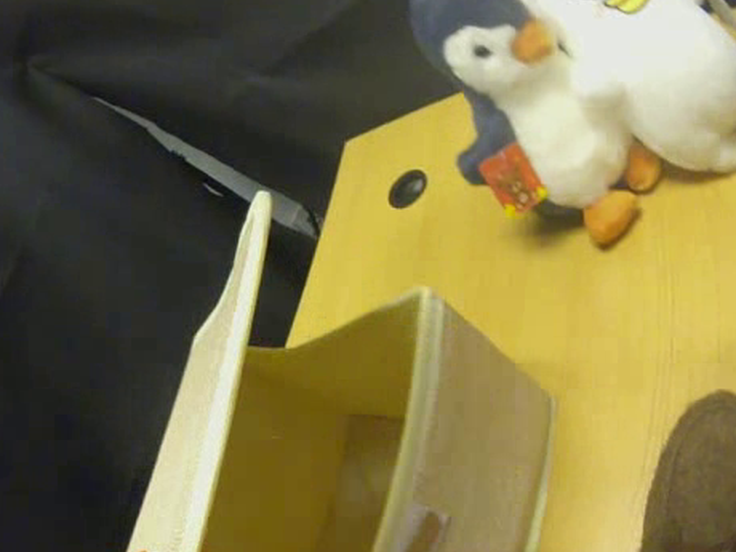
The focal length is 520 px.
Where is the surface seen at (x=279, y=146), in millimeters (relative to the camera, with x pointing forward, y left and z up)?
(918, 145, 269)

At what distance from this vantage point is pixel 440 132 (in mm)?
633

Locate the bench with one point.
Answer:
(669, 309)

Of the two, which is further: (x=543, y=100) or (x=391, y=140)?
(x=391, y=140)

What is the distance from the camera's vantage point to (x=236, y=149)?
954 mm

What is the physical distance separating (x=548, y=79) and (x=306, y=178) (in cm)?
72.6

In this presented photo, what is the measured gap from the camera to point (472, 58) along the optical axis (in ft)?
0.996

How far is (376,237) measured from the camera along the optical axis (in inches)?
24.01

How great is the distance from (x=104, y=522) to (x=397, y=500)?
791 mm

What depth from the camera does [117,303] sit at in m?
0.813

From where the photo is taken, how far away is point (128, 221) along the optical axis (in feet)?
2.800

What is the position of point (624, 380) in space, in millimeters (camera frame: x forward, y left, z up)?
(323, -182, -69)

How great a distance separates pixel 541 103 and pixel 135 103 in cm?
79.8

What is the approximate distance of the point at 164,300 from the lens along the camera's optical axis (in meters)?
0.870

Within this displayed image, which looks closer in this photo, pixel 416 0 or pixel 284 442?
pixel 416 0

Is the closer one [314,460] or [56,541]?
[314,460]

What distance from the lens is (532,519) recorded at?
11.33 inches

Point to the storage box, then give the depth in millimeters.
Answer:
(445, 487), 211 millimeters

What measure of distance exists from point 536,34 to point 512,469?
28.8cm
